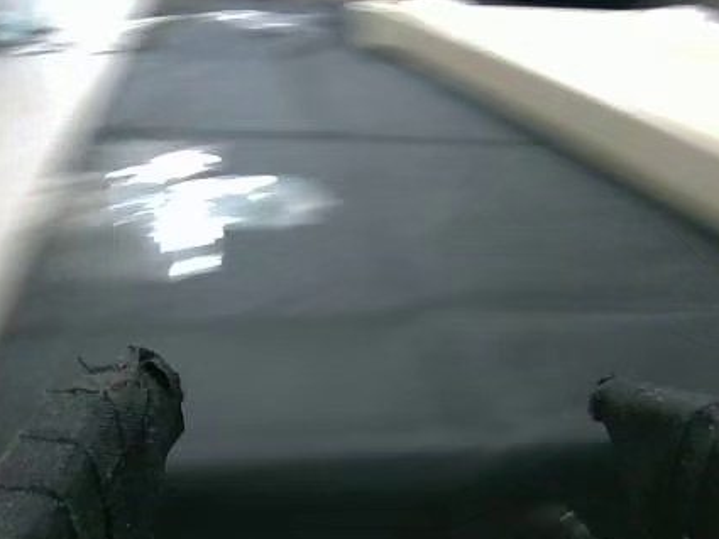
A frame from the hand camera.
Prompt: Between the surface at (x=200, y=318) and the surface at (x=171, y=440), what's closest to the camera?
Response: The surface at (x=171, y=440).

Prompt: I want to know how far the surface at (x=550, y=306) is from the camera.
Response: 264 mm.

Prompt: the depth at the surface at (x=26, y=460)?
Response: 68 mm.

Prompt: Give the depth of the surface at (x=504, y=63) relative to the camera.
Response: 508 mm.

